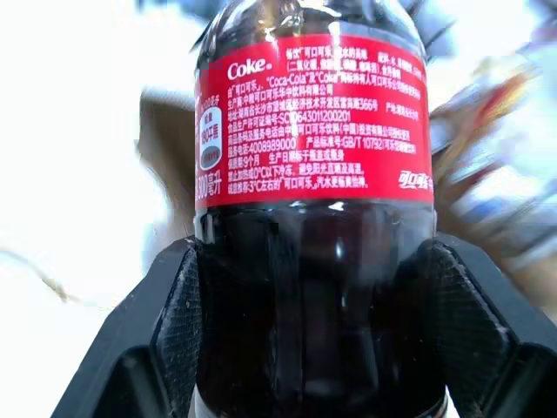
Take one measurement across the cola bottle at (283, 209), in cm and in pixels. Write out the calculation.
Real size ≈ 5.6 cm
Opposite edges: (196, 209), (432, 209)
Size in the image = 432 − 196 = 236 px
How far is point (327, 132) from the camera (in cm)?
7.1
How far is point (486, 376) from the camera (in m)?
0.063
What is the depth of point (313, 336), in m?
0.072
